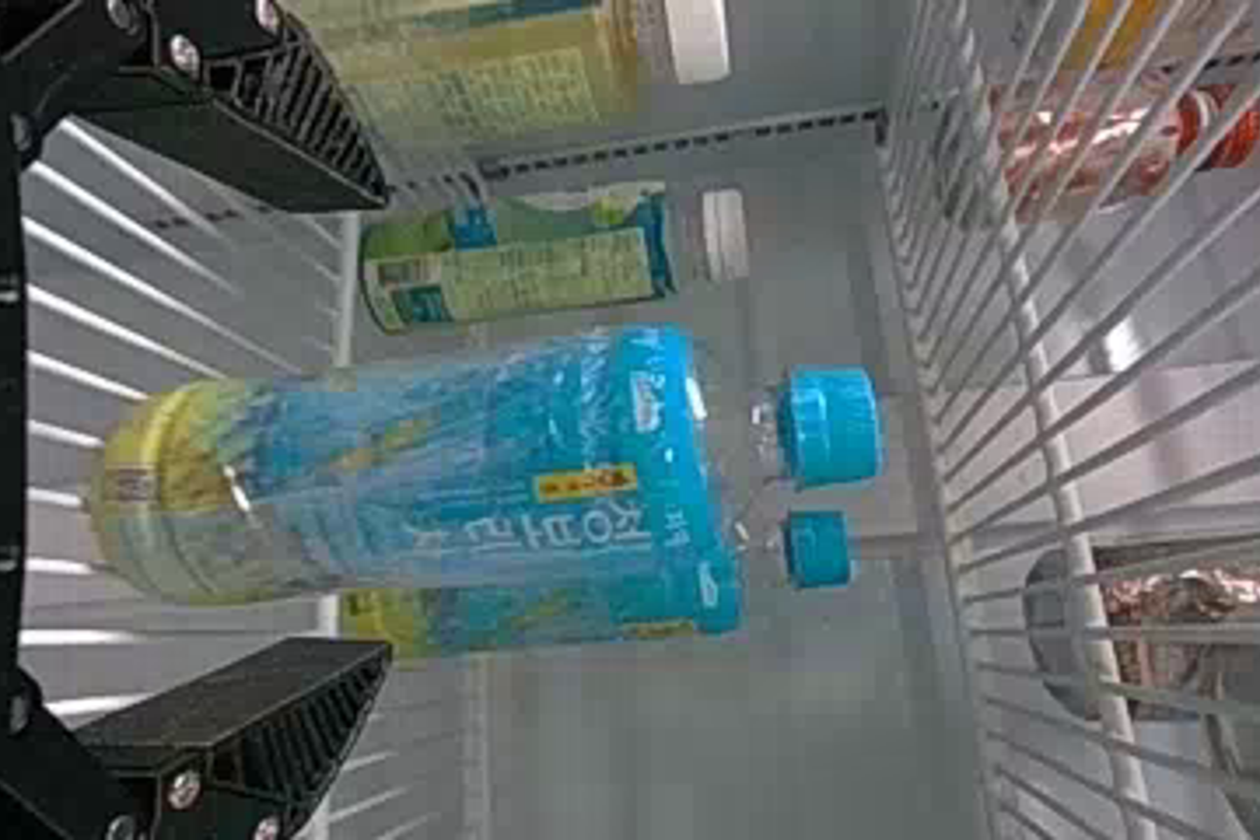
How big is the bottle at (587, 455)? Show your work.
Actual span ≈ 20.7 cm
Endpoints: (91, 505), (878, 426)
Apparent span = √((878 − 91)² + (505 − 426)²) = 791 px
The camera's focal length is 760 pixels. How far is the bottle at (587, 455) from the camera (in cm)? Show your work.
Distance = focal length × actual span ÷ apparent span = 760 × 20.7 ÷ 791 = 19.9 cm
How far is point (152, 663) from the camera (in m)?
0.518
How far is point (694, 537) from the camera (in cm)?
19.1
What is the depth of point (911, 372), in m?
0.476
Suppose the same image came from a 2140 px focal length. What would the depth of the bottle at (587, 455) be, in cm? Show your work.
Distance = focal length × actual span ÷ apparent span = 2140 × 20.7 ÷ 791 = 56.0 cm
